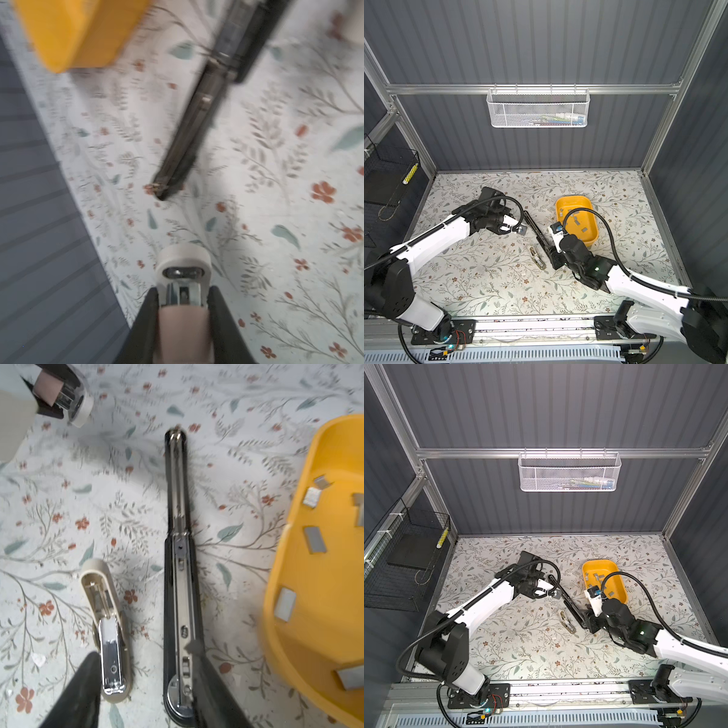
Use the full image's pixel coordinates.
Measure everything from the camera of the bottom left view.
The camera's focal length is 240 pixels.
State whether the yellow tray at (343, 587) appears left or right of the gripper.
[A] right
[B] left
[A]
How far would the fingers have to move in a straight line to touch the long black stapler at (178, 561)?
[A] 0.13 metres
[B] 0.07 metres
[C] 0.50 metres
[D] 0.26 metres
[A]
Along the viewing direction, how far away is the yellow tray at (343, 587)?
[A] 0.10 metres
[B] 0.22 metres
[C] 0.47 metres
[B]
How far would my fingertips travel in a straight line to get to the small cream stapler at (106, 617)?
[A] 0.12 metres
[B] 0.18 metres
[A]
